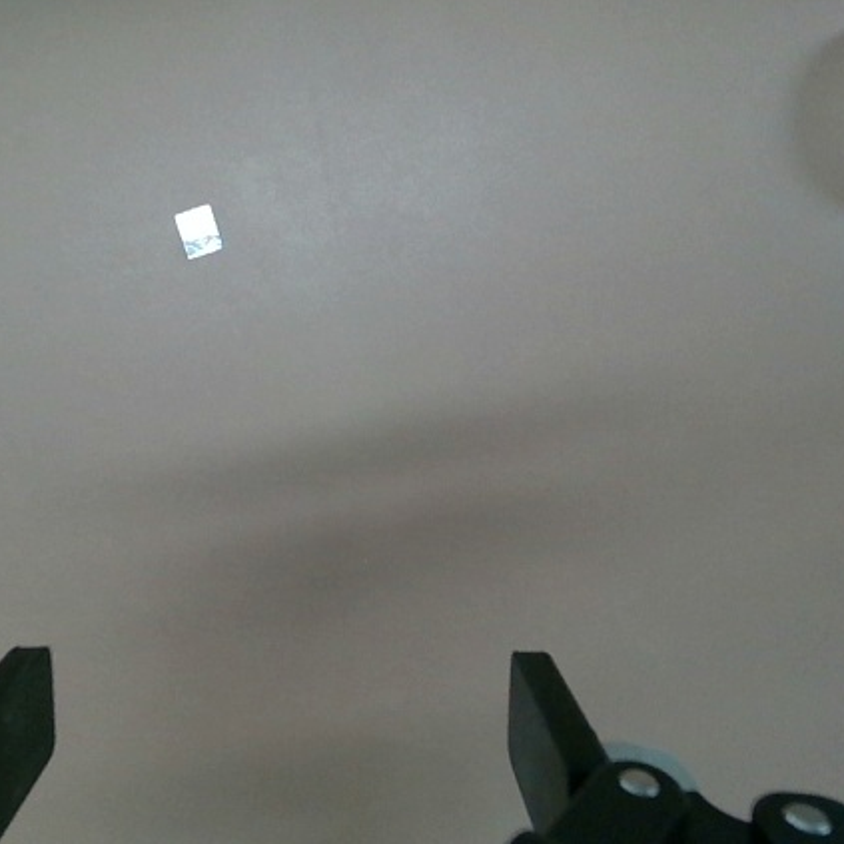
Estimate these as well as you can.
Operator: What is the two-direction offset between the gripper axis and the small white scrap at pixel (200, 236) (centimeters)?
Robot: left 7.8 cm, then up 12.2 cm
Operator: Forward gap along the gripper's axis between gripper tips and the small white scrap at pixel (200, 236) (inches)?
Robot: approx. 14.0 in
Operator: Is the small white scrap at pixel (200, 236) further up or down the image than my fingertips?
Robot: up
